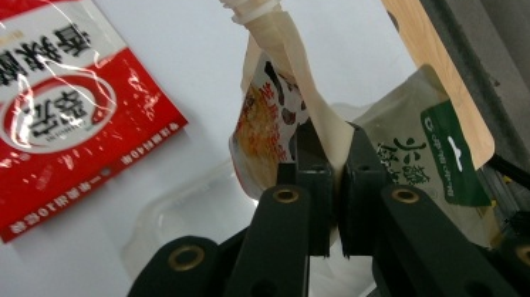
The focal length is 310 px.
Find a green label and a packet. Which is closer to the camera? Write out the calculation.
Green label: pixel (463, 189), depth ≈ 21.2 cm
Packet: pixel (411, 124), depth ≈ 25.4 cm
Depths: 21.2 < 25.4
Closer to the camera: green label
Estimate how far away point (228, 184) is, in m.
0.306
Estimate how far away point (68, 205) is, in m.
0.244
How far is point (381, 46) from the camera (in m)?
0.403
